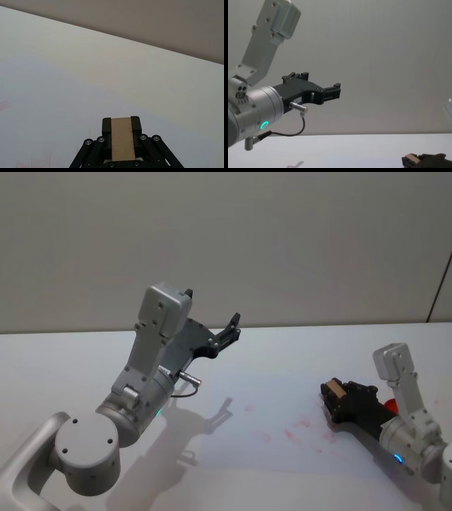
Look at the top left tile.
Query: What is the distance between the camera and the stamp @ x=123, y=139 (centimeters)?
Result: about 14.5 centimeters
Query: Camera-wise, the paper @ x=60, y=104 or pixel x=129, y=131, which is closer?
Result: pixel x=129, y=131
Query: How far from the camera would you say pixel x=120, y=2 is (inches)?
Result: about 13.2 inches
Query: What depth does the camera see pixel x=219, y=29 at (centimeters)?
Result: about 28.7 centimeters
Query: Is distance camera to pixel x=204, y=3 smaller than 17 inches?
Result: yes
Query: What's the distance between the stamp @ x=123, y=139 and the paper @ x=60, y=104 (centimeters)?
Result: about 11.7 centimeters
